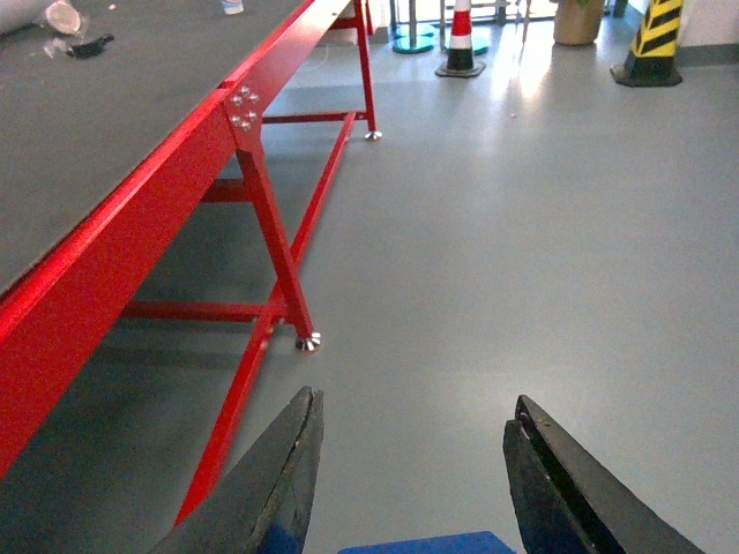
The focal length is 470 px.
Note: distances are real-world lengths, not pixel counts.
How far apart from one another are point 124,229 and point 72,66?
717mm

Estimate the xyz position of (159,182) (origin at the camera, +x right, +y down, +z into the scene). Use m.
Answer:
(-0.314, -0.149, 0.663)

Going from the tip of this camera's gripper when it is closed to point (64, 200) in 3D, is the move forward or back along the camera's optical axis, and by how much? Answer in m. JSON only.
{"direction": "forward", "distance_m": 0.479}

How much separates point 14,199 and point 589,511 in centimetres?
74.6

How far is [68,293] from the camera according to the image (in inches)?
19.95

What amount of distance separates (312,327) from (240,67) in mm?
747

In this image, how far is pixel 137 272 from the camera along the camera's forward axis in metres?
0.62

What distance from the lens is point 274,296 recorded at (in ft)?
4.62

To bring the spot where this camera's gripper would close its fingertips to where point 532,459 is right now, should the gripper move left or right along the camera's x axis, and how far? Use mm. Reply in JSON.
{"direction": "right", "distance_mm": 20}

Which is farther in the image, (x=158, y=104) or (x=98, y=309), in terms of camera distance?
(x=158, y=104)

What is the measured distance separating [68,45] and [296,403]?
147.1 centimetres

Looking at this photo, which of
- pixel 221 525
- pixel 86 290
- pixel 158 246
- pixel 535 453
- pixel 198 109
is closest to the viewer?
pixel 221 525

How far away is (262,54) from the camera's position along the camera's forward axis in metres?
1.00

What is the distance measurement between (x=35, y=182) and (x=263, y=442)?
0.73m

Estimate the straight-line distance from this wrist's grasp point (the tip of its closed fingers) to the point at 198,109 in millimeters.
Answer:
842

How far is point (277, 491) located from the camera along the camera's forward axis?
7.1 centimetres

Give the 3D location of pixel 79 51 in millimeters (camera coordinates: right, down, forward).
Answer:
(-698, -549, 1077)

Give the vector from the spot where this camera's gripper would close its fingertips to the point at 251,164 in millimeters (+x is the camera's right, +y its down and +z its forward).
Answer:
(-279, -282, 879)

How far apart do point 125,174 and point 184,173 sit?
0.356 ft

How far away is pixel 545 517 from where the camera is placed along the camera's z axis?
0.09 metres

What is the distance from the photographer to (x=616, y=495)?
0.07 m

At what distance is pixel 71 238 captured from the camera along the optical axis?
0.54 m

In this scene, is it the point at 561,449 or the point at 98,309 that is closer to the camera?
the point at 561,449

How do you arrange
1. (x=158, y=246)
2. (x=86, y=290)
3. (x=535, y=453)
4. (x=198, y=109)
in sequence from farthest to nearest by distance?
(x=198, y=109) > (x=158, y=246) > (x=86, y=290) > (x=535, y=453)

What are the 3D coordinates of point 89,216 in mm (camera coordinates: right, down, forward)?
(-352, -86, 562)

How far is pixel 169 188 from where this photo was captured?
0.69 m

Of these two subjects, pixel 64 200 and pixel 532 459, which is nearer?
pixel 532 459
